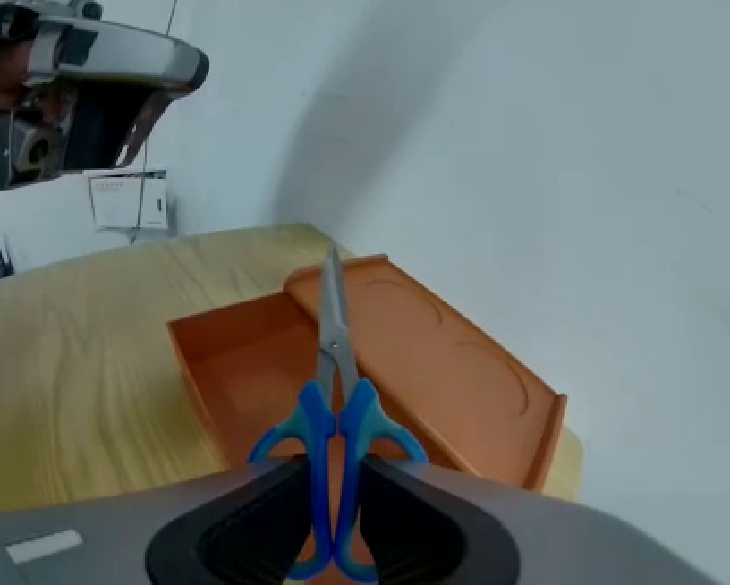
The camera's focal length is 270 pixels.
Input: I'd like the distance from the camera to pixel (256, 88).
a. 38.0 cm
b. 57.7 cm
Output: b. 57.7 cm
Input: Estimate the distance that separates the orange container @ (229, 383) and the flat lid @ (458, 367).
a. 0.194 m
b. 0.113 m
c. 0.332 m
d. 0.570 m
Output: a. 0.194 m
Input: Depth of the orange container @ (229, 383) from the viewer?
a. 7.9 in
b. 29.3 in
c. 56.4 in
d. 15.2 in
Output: a. 7.9 in
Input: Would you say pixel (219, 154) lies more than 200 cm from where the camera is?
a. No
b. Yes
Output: a. No
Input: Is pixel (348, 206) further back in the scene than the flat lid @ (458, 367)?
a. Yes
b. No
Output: a. Yes
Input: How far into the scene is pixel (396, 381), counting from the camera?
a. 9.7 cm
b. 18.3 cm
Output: b. 18.3 cm
